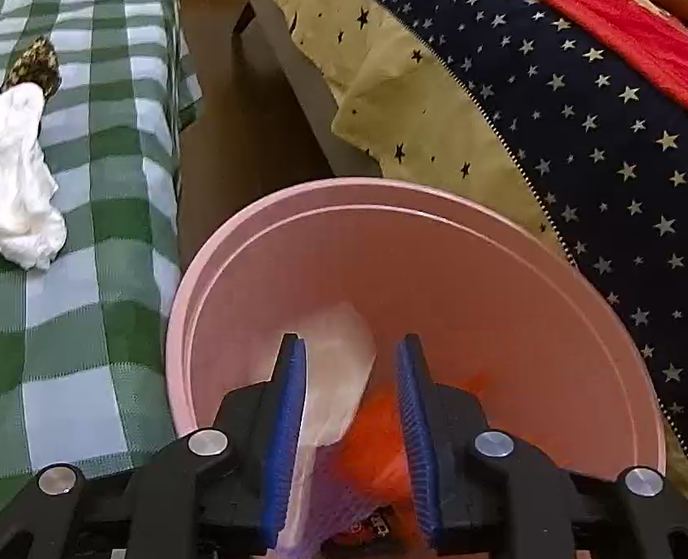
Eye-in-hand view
From where the picture was taken, the surface at 255,91 is about 104 centimetres away.
Along the camera's viewing axis, the surface at 374,271 is 33 centimetres out.
The surface at 255,91 and the surface at 522,384 are 93 centimetres apart.
The distance separating the surface at 66,238 and the surface at 374,271 is roughly 20 centimetres.
Out of the surface at 522,384 and the surface at 223,156, closest to the camera is the surface at 522,384.
Along the camera's viewing axis, the surface at 230,6 is 131 centimetres out.
The distance of the surface at 683,441 from the surface at 223,156 is about 82 centimetres.
